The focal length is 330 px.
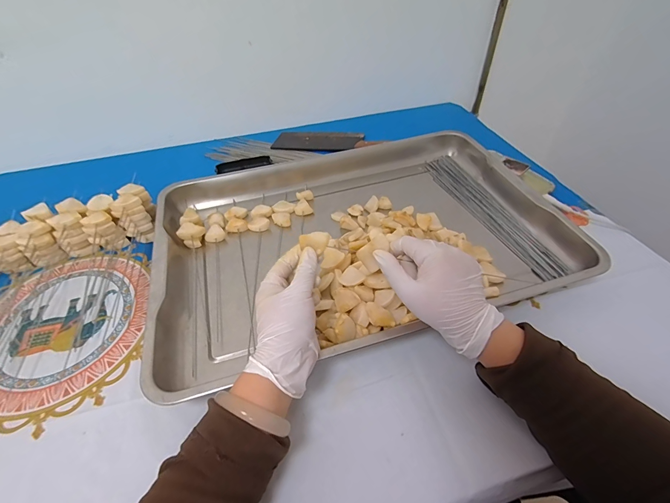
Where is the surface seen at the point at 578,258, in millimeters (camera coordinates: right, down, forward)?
(338, 10, 464)

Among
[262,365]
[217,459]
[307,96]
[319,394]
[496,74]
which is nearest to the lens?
[217,459]

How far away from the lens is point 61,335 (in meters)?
0.439

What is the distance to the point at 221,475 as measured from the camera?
0.255 m

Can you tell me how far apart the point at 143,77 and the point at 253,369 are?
787 mm

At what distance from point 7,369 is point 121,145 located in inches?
21.49

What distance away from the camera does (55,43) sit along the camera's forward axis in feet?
2.080

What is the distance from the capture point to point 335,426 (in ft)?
1.149

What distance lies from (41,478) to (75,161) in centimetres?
67.8

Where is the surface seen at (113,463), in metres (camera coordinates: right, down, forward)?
(-0.223, 0.214, 0.337)

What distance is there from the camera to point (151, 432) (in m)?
0.355

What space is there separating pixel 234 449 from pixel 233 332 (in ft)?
0.609

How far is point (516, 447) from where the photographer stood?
332 mm

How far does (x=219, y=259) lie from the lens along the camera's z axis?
521 mm

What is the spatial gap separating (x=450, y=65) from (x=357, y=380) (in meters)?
0.887

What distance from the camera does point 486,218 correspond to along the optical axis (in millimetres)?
558

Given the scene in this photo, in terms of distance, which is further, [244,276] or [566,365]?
[244,276]

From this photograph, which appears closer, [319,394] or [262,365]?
[262,365]

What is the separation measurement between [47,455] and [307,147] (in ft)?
2.126

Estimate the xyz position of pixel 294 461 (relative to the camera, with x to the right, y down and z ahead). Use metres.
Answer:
(-0.040, 0.207, 0.330)

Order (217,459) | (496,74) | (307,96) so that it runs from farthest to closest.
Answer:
1. (307,96)
2. (496,74)
3. (217,459)

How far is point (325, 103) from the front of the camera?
1.054 m

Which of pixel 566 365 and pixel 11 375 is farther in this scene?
pixel 11 375
